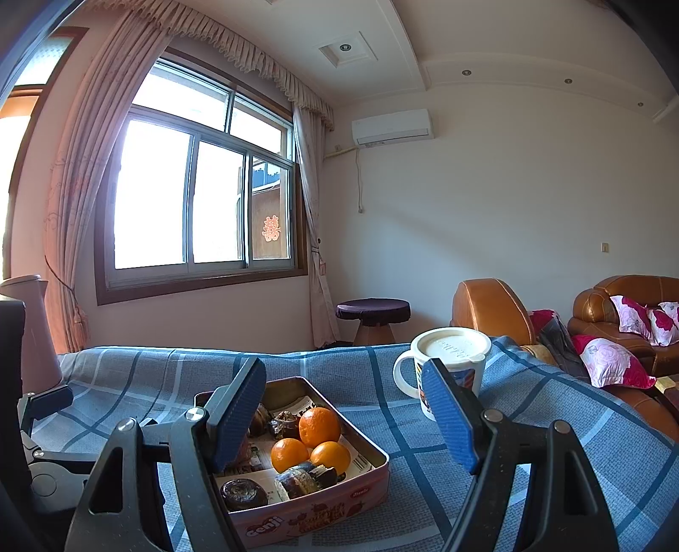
The mug at (464, 377) — depth?
From where the picture was taken, the mug at (464, 377) is about 0.25 m away.

For this photo, is the point at (461, 161) or the point at (188, 242) closer to the camera?
Out of the point at (461, 161) and the point at (188, 242), closest to the camera is the point at (188, 242).

Need the closer of the point at (510, 177) and the point at (239, 489) to the camera.
The point at (510, 177) and the point at (239, 489) differ in depth, and the closer of them is the point at (239, 489).

Distance between the point at (239, 489) and the mug at (464, 377) please
Straight-line distance, the point at (239, 489) to the mug at (464, 377): 0.25 m.

is the point at (137, 209) nearer to camera compared to the point at (245, 326)
Yes or no?
Yes

